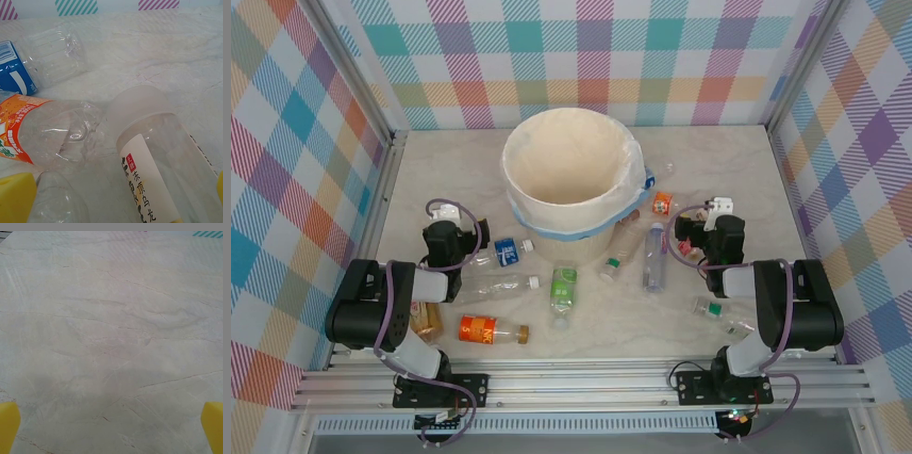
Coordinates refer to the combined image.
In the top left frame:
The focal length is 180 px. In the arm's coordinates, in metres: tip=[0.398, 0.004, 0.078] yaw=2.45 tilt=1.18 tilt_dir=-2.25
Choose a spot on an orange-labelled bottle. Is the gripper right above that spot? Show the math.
Orange-labelled bottle: at (32, 135)
Going straight down, the gripper lands at: (128, 212)
Error right in the image ≈ -0.070 m
Error up in the image ≈ 0.042 m
Image right, in the arm's axes = (cos(yaw), sin(yaw)) = (cos(2.45), sin(2.45)) = (-0.770, 0.638)
Image up, in the arm's axes = (-sin(yaw), cos(yaw)) = (-0.638, -0.770)
Move = error right · image right + error up · image up = -0.070 · (-0.770, 0.638) + 0.042 · (-0.638, -0.770) = (0.027, -0.077) m
Goal = tip + move = (0.398, 0.004) + (0.027, -0.077) = (0.425, -0.073) m
Length of the move = √(0.027² + (-0.077)²) = 0.082 m
Lined up (within 0.02 m)? 0.082 ≥ 0.02, so no
